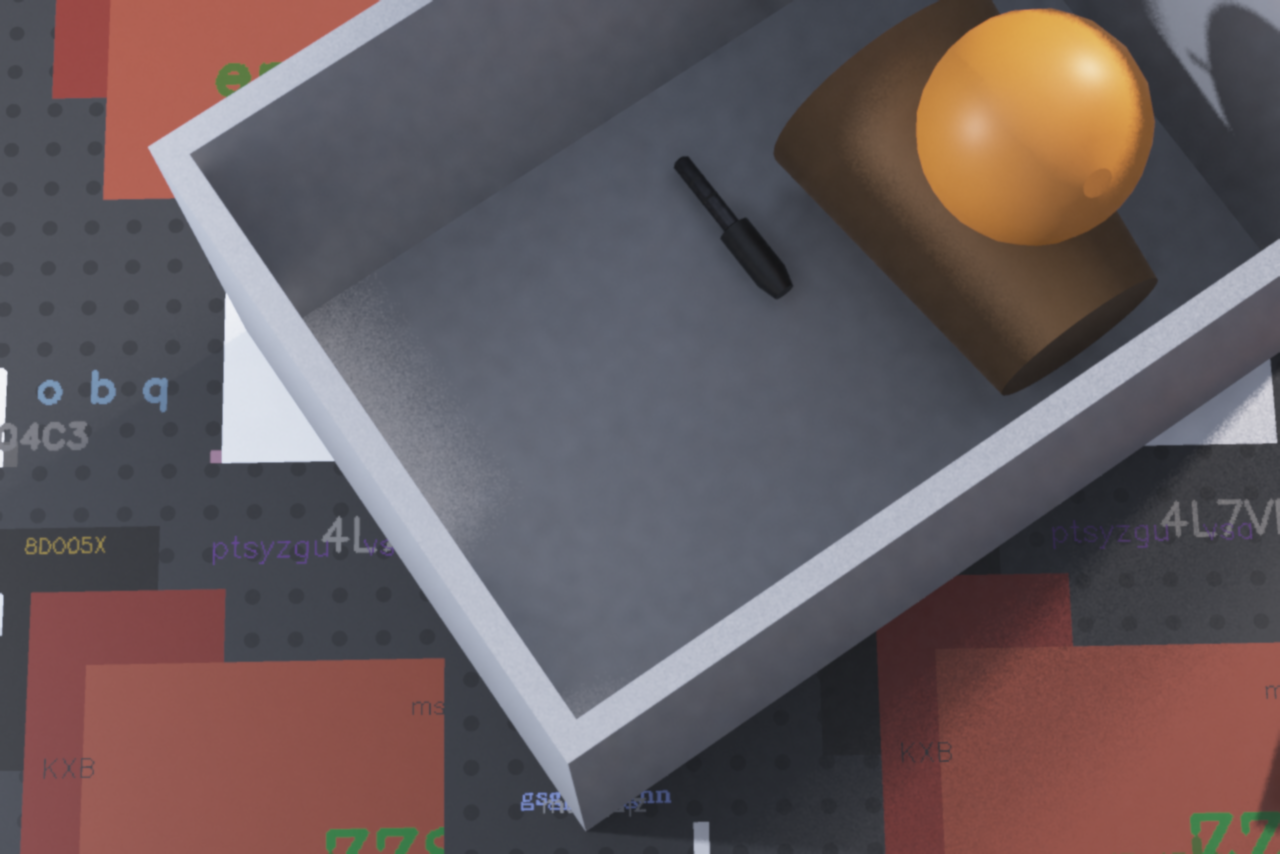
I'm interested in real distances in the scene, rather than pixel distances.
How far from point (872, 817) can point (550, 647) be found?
0.115 meters

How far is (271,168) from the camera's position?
728 mm

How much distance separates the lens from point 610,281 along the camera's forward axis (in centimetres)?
85.2

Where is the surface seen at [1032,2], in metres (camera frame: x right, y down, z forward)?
(0.134, -0.145, 0.876)

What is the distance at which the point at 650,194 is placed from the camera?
0.860m

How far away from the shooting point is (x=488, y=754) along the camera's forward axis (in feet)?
2.677

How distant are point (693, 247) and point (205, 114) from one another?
0.214 meters

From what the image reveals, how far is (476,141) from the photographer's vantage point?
808 mm

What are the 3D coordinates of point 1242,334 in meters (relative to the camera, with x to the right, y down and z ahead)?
(0.173, -0.027, 0.740)

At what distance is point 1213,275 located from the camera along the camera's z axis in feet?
2.793

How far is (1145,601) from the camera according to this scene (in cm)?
82.7

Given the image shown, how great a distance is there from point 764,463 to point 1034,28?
18.2cm

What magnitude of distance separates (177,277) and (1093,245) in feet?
0.990

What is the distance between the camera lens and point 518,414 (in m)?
0.841

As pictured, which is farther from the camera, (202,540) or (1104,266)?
(202,540)

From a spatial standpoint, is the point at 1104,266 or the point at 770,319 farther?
the point at 770,319
